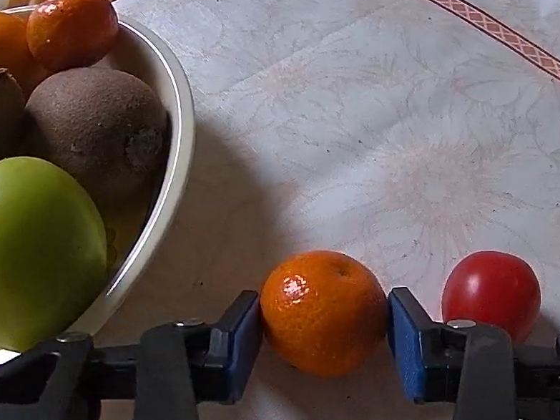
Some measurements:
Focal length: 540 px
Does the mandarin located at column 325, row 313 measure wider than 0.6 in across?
yes
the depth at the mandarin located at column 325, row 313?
roughly 13.2 cm
